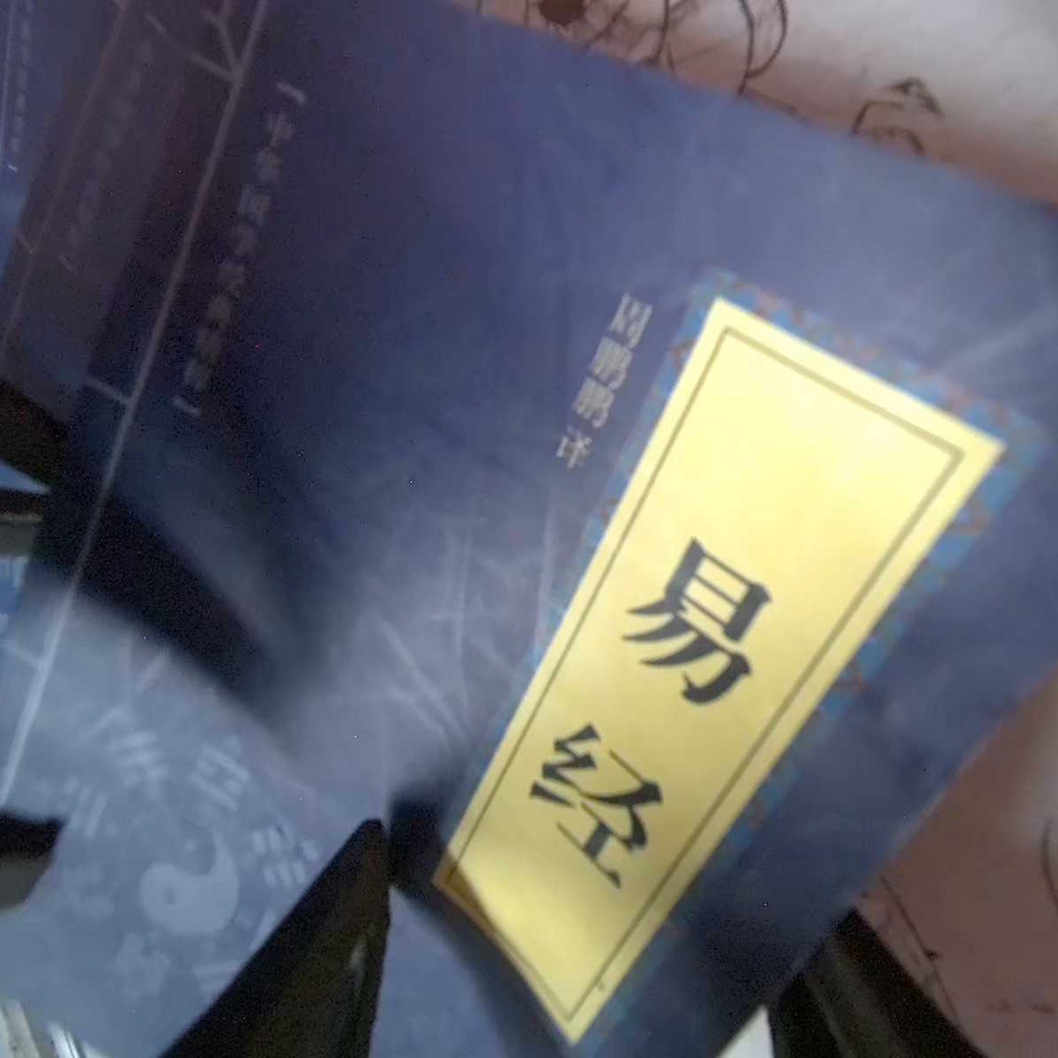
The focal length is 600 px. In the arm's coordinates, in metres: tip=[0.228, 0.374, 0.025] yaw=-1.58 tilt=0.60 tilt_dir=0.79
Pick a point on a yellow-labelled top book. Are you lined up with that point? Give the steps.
Yellow-labelled top book: at (741, 595)
Going straight down, the gripper lands at: (556, 855)
Gap right in the picture ~ 0.030 m
Gap up in the picture ~ 0.043 m
Picture right, in the arm's axes = (cos(yaw), sin(yaw)) = (cos(-1.58), sin(-1.58)) = (-0.009, -1.000)
Picture up, in the arm's axes = (-sin(yaw), cos(yaw)) = (1.000, -0.009)
Move = gap right * picture right + gap up * picture up = 0.030 * (-0.009, -1.000) + 0.043 * (1.000, -0.009) = (0.043, -0.030) m
Goal = tip + move = (0.228, 0.374) + (0.043, -0.030) = (0.271, 0.344) m
Length of the move = sqrt(0.043**2 + (-0.030)**2) = 0.052 m
Lined up (within 0.02 m)? 0.052 >= 0.02, so no
